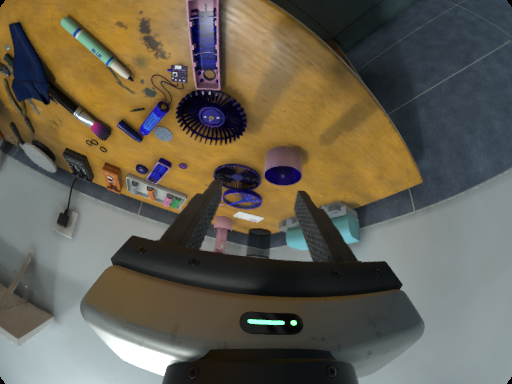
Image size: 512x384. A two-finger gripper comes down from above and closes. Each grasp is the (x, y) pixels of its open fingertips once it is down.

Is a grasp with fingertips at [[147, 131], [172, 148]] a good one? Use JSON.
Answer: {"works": false, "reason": "finger_hits_object"}

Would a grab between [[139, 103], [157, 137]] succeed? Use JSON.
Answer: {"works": true}

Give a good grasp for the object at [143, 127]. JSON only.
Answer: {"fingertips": [[143, 108], [166, 123]]}

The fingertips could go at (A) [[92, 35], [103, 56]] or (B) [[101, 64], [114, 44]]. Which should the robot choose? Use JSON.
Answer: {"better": "B", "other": "too_narrow"}

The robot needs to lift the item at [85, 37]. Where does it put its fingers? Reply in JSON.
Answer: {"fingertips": [[86, 54], [104, 30]]}

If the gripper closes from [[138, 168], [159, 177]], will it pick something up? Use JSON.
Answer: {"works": false, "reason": "off_balance"}

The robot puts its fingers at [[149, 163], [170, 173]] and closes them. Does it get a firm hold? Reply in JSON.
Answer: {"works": true}

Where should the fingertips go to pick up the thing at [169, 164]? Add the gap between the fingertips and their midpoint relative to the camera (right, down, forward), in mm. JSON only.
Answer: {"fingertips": [[148, 164], [170, 174]], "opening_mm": 50, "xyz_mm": [-193, -45, 346]}

